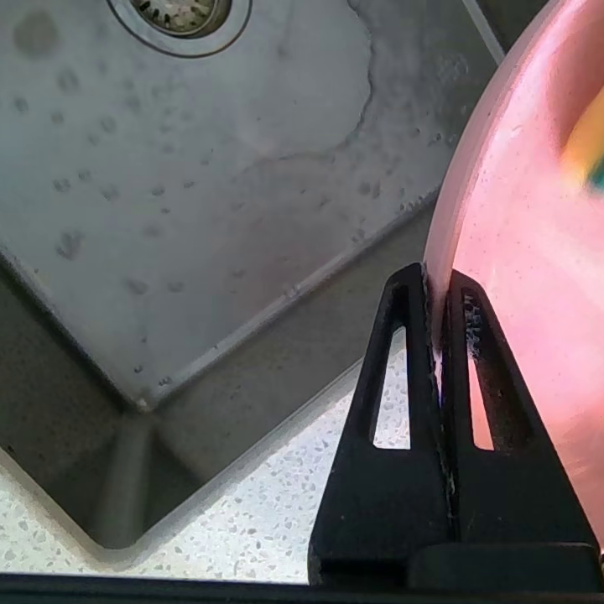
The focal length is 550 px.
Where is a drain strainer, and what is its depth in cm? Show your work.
Pixel: (188, 28)
Opposite edges: (127, 28), (242, 28)
Size in pixels = 242 - 127 = 115 px
Physical size ≈ 9.3 cm
Distance from the camera = focal length * physical size / size in pixels = 550 * 9.3 / 115 = 44.5 cm
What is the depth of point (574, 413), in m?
0.21
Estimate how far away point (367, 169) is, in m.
0.51
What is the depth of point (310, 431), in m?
0.28
